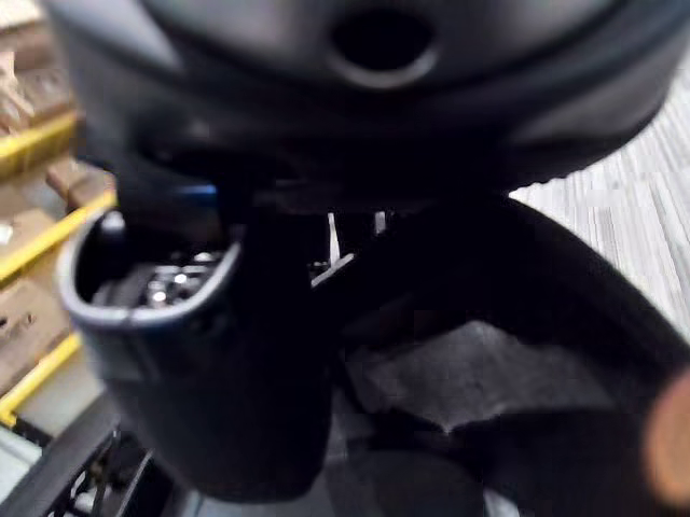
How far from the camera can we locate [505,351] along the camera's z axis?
72mm

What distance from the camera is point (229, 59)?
0.035 m

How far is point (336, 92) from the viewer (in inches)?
1.49

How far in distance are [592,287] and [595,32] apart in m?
0.050

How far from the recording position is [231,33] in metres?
0.034

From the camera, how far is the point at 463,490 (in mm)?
70

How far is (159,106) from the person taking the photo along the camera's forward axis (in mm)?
38

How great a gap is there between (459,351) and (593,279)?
32 millimetres

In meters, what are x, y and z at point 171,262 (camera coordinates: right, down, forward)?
(-0.026, 0.000, 0.047)

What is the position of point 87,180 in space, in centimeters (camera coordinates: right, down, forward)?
(-97.4, -30.8, 119.8)

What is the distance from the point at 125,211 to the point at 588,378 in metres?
0.089

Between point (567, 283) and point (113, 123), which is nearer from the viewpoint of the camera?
point (113, 123)

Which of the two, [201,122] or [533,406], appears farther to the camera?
[533,406]

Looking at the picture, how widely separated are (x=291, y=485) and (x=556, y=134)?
75 millimetres

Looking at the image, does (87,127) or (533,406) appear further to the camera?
(533,406)

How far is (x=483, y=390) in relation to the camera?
0.234ft

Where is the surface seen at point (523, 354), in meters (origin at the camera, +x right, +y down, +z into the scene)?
(0.038, 0.020, 0.072)

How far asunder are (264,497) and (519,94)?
0.076 meters

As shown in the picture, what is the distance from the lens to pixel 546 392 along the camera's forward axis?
0.225ft

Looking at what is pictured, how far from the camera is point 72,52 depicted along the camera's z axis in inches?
1.41
